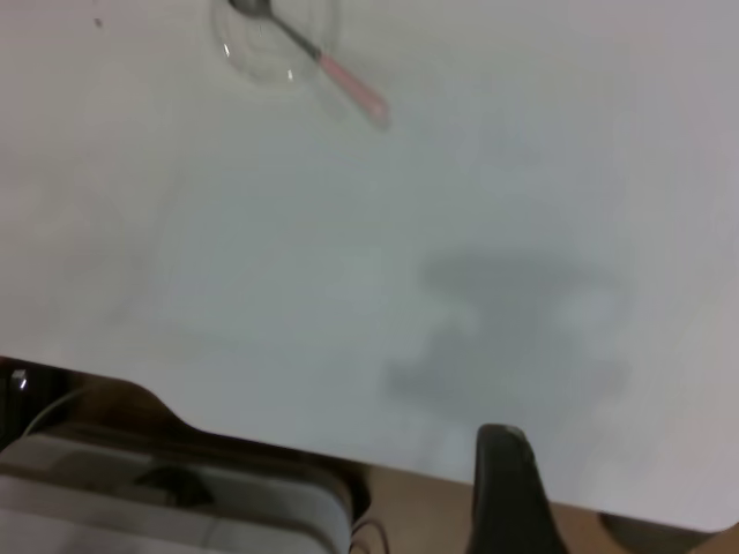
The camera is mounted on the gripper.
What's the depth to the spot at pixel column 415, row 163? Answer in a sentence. I'd say 48.9 cm.
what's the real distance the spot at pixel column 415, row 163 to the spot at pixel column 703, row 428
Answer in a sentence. My estimate is 27.3 cm.
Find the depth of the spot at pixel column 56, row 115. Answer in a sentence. I'd estimate 49.2 cm.
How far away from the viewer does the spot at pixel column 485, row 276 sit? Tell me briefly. Depth: 49.2 cm.
